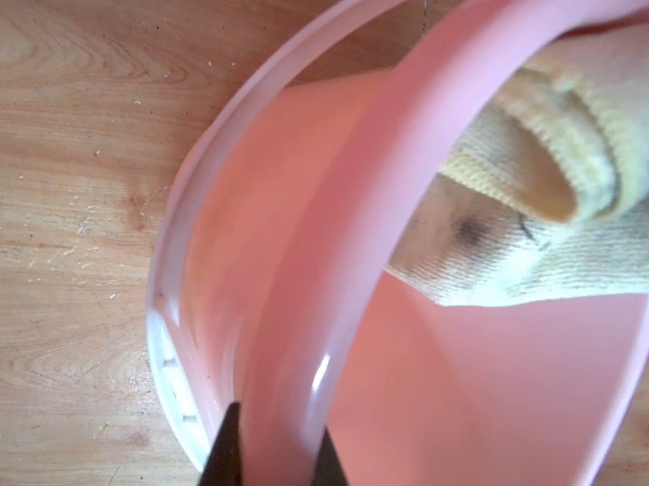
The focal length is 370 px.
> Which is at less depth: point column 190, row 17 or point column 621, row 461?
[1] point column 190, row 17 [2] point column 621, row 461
1
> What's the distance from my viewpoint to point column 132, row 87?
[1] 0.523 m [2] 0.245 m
2
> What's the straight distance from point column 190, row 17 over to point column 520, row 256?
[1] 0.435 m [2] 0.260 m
2
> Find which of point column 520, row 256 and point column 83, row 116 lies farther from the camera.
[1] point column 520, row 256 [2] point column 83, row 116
2
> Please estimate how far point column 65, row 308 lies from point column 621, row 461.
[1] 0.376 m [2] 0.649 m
2
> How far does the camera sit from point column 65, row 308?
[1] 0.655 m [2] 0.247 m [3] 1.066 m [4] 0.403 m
2
